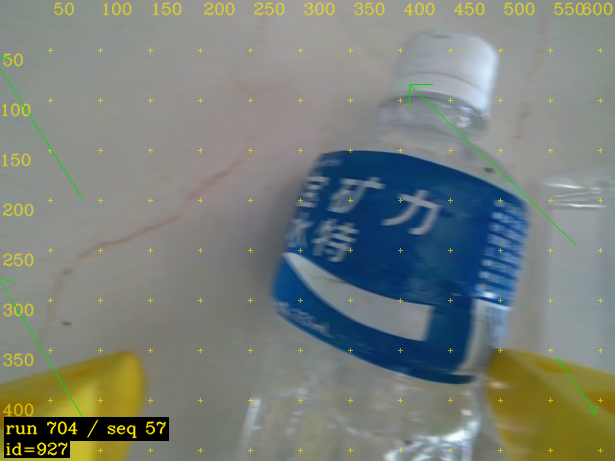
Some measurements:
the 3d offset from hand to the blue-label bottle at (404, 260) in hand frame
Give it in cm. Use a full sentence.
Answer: In the tool frame, the blue-label bottle at (404, 260) is offset from the fingertips by 1.9 cm right, 3.1 cm up and 0.2 cm forward.
